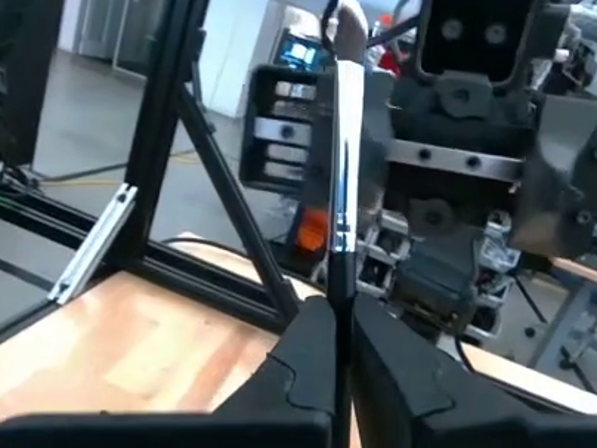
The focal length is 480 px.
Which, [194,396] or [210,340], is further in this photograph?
[210,340]

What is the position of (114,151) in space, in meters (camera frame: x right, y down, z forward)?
(-1.365, -0.535, 3.518)

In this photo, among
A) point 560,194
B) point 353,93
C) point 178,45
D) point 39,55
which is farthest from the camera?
point 39,55

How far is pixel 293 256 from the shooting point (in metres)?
2.49

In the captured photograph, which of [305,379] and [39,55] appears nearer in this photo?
[305,379]

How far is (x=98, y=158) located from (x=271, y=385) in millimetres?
3580

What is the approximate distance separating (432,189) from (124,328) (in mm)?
374

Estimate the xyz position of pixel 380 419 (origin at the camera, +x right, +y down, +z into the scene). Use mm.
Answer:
(13, 31, 75)

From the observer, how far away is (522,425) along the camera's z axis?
36 mm

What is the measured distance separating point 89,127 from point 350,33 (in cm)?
410.1

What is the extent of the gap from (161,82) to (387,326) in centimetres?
48.4

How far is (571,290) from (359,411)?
2566mm

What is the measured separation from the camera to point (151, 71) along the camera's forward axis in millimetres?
510

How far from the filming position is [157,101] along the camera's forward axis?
515mm

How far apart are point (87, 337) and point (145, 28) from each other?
5014mm

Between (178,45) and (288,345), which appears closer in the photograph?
(288,345)

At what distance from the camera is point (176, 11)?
488 millimetres

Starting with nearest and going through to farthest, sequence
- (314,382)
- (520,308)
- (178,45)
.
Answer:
(314,382) → (178,45) → (520,308)

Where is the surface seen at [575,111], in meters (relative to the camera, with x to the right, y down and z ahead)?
(0.097, -0.039, 0.168)

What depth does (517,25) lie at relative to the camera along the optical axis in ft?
0.64

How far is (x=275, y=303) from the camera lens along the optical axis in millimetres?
561

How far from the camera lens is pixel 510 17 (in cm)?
19.3

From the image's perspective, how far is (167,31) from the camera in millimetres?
495
